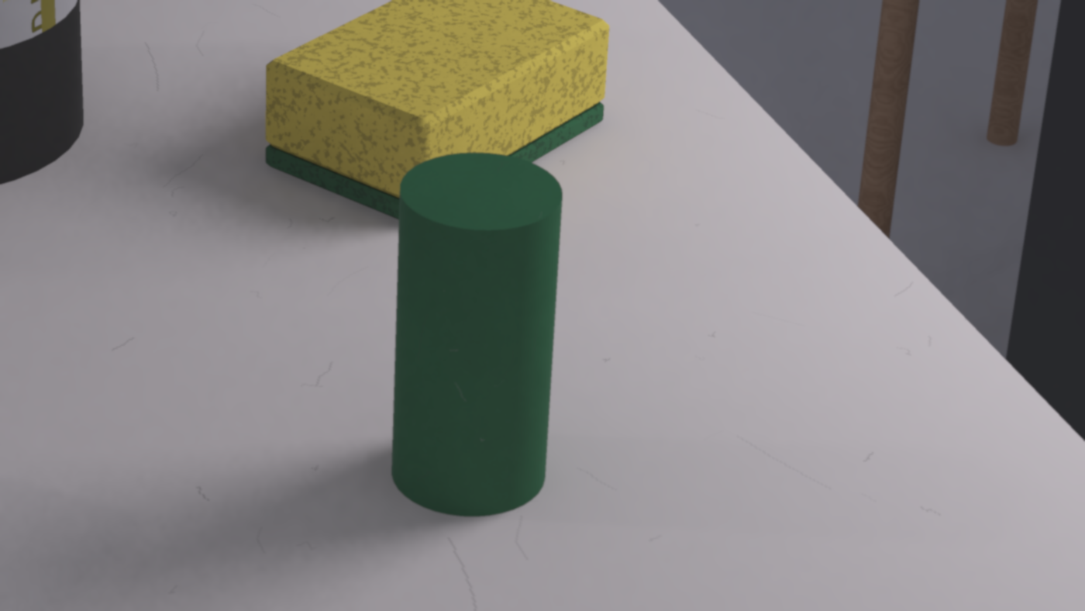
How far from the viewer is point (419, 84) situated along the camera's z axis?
0.783m

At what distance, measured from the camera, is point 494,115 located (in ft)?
2.592

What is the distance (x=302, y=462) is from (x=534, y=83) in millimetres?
162

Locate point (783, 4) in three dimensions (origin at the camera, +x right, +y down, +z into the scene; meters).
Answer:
(0.238, -0.297, 2.902)

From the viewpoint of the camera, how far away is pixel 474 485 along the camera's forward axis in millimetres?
662

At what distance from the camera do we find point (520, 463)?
66.4 cm

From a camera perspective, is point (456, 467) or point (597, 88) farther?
point (597, 88)

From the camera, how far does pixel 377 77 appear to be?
30.91 inches

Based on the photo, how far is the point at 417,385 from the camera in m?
0.655

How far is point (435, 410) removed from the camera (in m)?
0.655

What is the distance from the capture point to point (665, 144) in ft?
2.722

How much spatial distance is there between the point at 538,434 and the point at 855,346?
11.1 cm

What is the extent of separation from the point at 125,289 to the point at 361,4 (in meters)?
0.185

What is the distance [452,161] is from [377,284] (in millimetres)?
105

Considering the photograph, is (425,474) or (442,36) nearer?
(425,474)

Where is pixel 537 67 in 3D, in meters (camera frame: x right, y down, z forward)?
(-0.001, -0.065, 0.800)

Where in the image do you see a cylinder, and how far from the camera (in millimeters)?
[474, 332], 642 millimeters

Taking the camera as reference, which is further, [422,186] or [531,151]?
[531,151]
